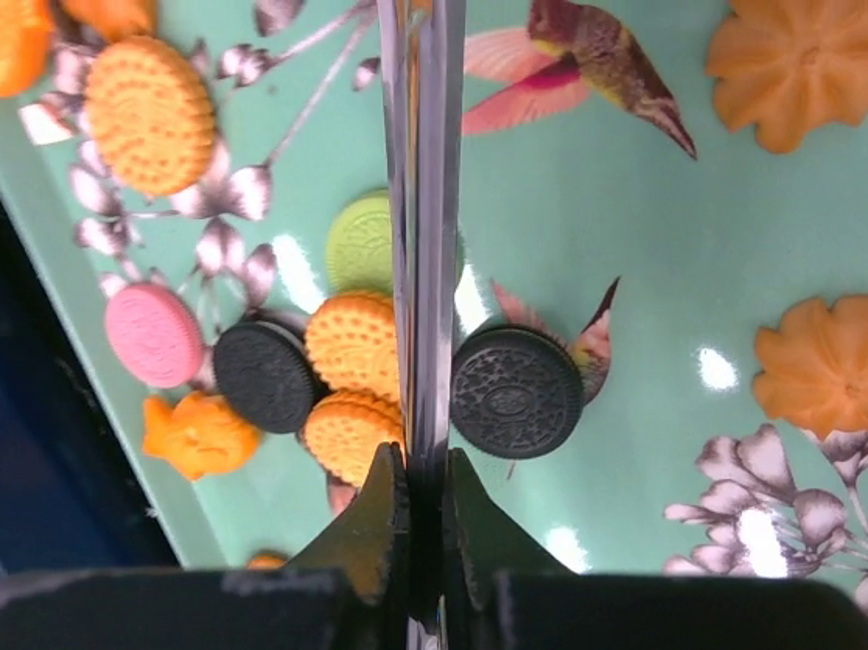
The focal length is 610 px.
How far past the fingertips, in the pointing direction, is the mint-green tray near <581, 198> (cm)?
~7.1 cm
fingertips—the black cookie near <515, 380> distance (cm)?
~5.4 cm
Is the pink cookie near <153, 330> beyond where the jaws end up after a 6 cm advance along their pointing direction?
Yep
